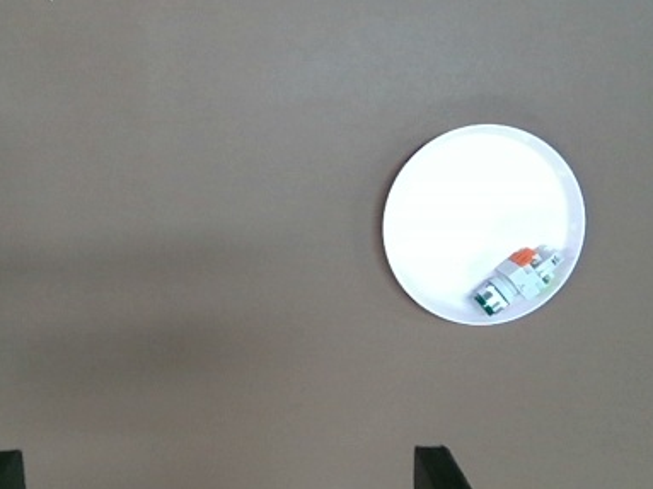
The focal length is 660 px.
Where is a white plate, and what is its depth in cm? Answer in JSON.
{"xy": [488, 191], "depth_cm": 60.8}
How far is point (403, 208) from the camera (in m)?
0.609
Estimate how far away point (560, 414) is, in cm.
63.7
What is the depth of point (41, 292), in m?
0.629
